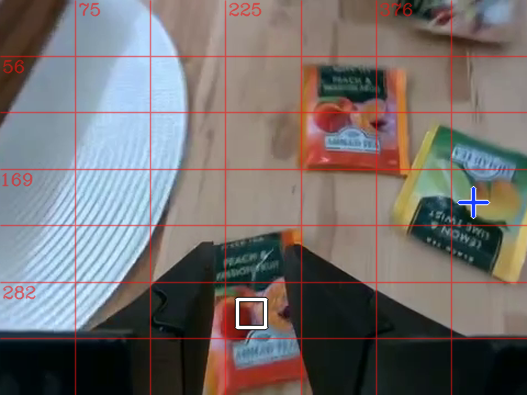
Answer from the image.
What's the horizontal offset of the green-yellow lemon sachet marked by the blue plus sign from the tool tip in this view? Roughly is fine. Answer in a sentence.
The left-right offset of the green-yellow lemon sachet marked by the blue plus sign with respect to the end effector is 13 centimetres right.
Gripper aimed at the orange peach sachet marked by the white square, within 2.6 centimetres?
No
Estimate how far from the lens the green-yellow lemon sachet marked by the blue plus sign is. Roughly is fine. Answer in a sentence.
The camera sees the green-yellow lemon sachet marked by the blue plus sign at a depth of 19 centimetres.
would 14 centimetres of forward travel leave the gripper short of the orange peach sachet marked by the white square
No
